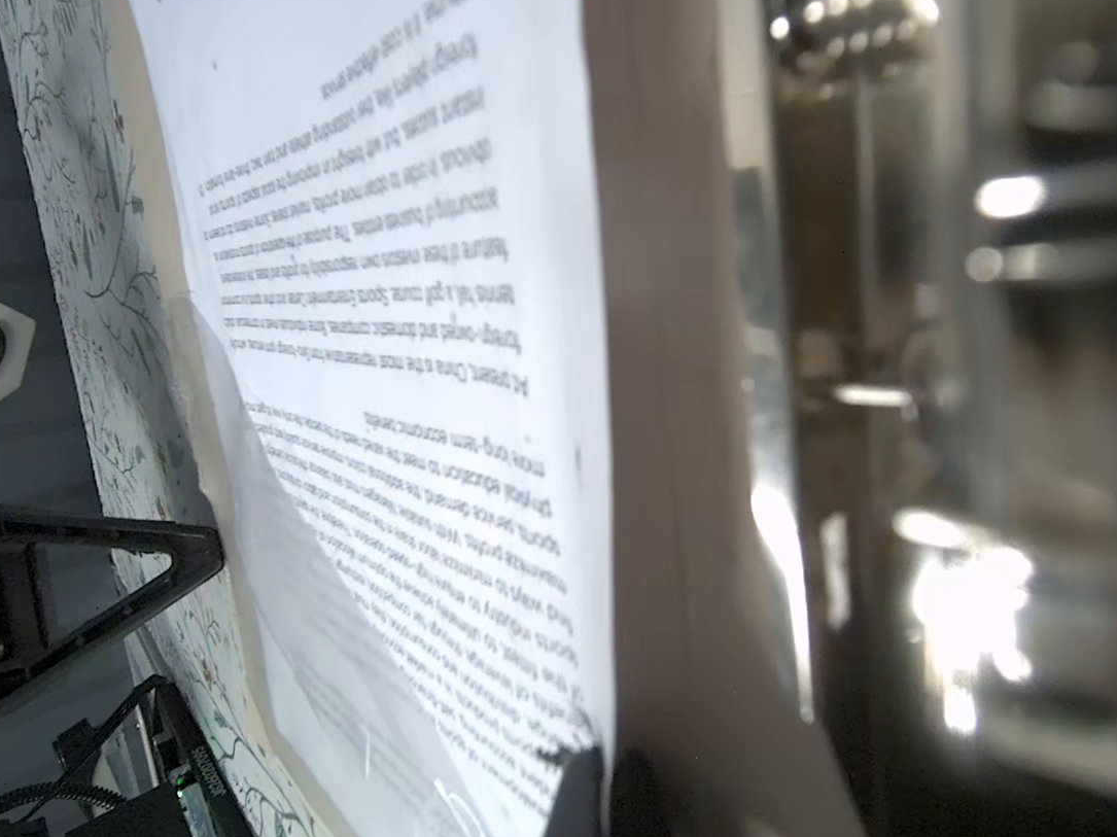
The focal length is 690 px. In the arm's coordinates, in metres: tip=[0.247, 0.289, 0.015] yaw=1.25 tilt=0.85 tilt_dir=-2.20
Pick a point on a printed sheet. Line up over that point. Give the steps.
Printed sheet: at (355, 116)
Going straight down, the gripper lands at: (611, 788)
Offset right in the picture ≈ -0.048 m
Offset up in the picture ≈ 0.085 m
Picture right, in the arm's axes = (cos(yaw), sin(yaw)) = (cos(1.25), sin(1.25)) = (0.315, 0.949)
Picture up, in the arm's axes = (-sin(yaw), cos(yaw)) = (-0.949, 0.315)
Move = offset right × picture right + offset up × picture up = -0.048 × (0.315, 0.949) + 0.085 × (-0.949, 0.315) = (-0.096, -0.019) m
Goal = tip + move = (0.247, 0.289) + (-0.096, -0.019) = (0.151, 0.270) m
Length of the move = √((-0.096)² + (-0.019)²) = 0.098 m
Already lined up (within 0.02 m)? 0.098 ≥ 0.02, so no
